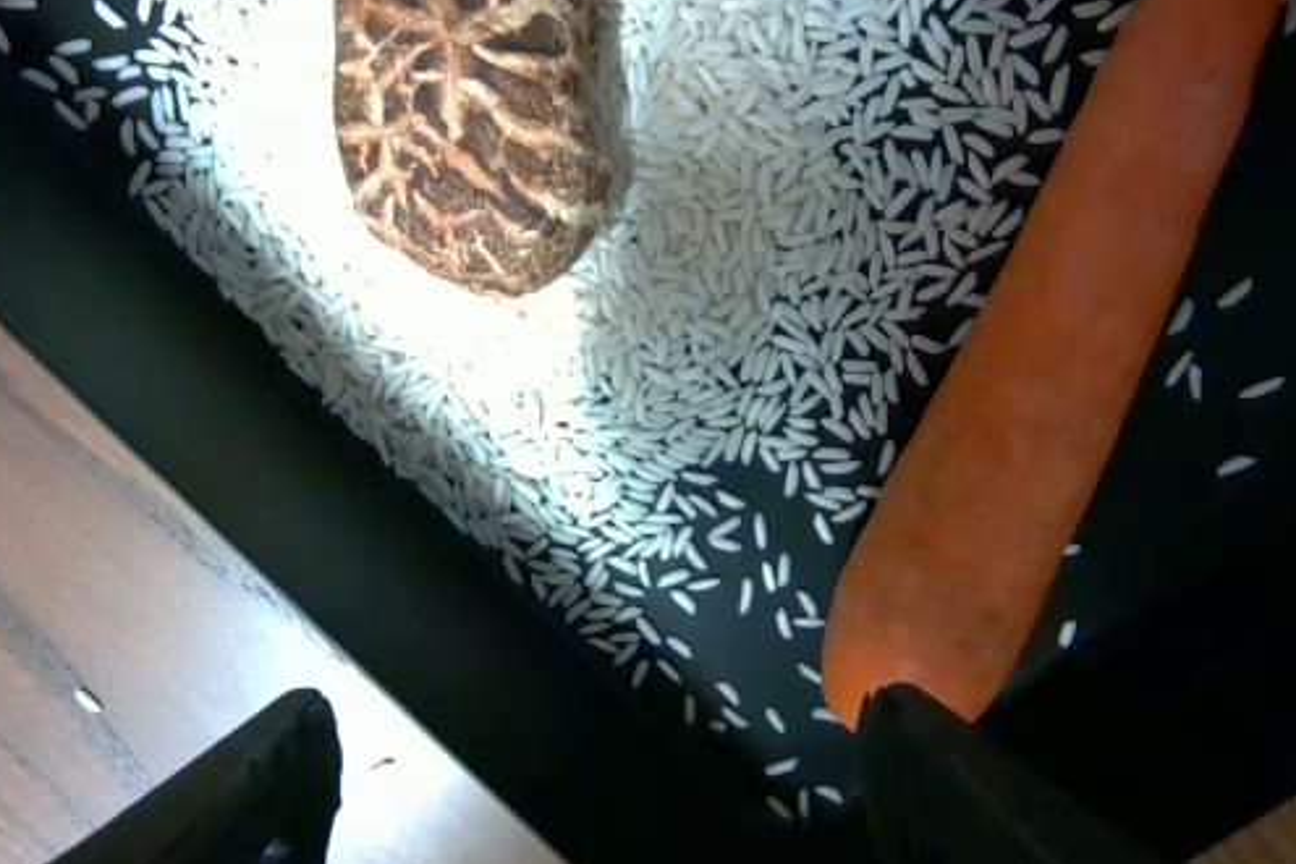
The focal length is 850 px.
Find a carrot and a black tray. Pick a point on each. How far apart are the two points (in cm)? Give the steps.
Carrot: at (956, 551), depth ≈ 13.2 cm
Black tray: at (1250, 661), depth ≈ 14.0 cm
Offset across the image ≈ 5.7 cm
Depth offset = 14.0 − 13.2 = 0.8 cm
Total distance = √(offset across the image² + depth offset²) = √(5.7² + 0.8²) = 5.8 cm
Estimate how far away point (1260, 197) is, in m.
0.140
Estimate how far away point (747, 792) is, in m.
0.175
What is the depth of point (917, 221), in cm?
14.5
